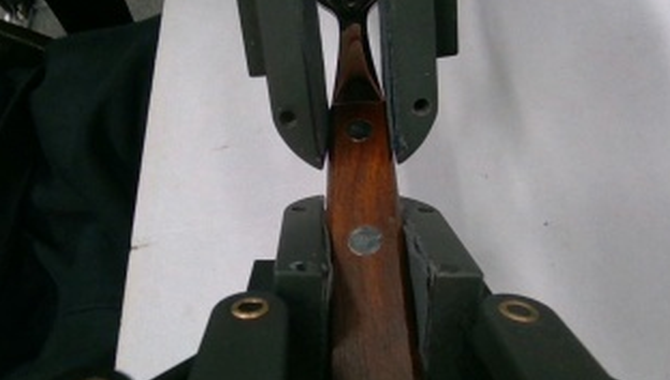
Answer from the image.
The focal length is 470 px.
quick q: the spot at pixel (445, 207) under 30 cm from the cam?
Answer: yes
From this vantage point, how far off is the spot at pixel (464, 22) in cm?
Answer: The camera's distance to the spot at pixel (464, 22) comes out to 16.9 cm.
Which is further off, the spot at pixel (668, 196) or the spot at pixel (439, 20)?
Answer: Of the spot at pixel (668, 196) and the spot at pixel (439, 20), the one sitting further away is the spot at pixel (668, 196).
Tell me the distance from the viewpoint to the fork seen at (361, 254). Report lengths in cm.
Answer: The range from the camera to the fork seen at (361, 254) is 7.3 cm.
